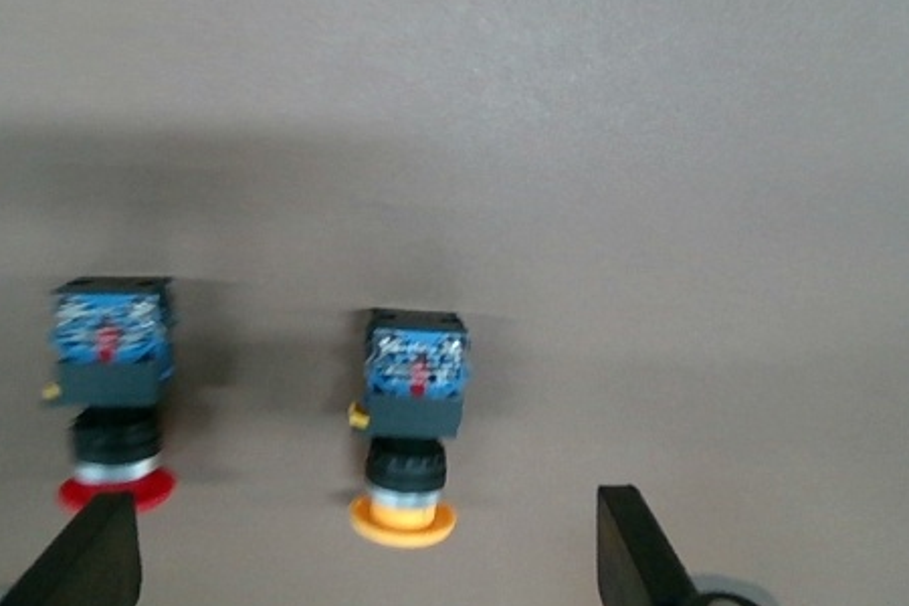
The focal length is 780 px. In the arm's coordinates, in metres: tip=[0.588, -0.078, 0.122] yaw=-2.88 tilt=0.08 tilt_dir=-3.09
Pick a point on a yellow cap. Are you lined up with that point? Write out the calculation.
Yellow cap: pixel (384, 526)
Going straight down, the gripper lands at: (359, 341)
Gap right in the image ≈ 0.008 m
Gap up in the image ≈ -0.066 m
Image right, in the arm's axes = (cos(yaw), sin(yaw)) = (cos(-2.88), sin(-2.88)) = (-0.966, -0.259)
Image up, in the arm's axes = (-sin(yaw), cos(yaw)) = (0.259, -0.966)
Move = gap right * image right + gap up * image up = 0.008 * (-0.966, -0.259) + (-0.066) * (0.259, -0.966) = (-0.025, 0.062) m
New position = tip + move = (0.588, -0.078) + (-0.025, 0.062) = (0.563, -0.016) m
Distance to move = sqrt((-0.025)^2 + 0.062^2) = 0.067 m
Lined up (within 0.02 m)? 0.067 >= 0.02, so no
